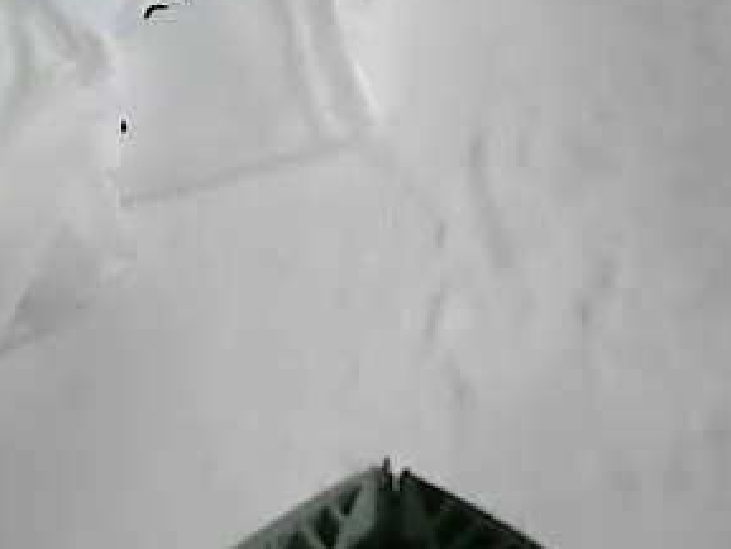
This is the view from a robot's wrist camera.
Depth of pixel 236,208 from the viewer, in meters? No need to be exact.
Approx. 0.33 m.
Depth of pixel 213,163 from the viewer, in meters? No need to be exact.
Approx. 0.33 m.
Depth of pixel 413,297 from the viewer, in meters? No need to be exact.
Approx. 0.31 m.
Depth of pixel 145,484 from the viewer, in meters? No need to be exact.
Approx. 0.31 m.
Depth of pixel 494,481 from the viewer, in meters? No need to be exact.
Approx. 0.30 m.
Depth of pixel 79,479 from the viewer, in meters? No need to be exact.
Approx. 0.32 m.
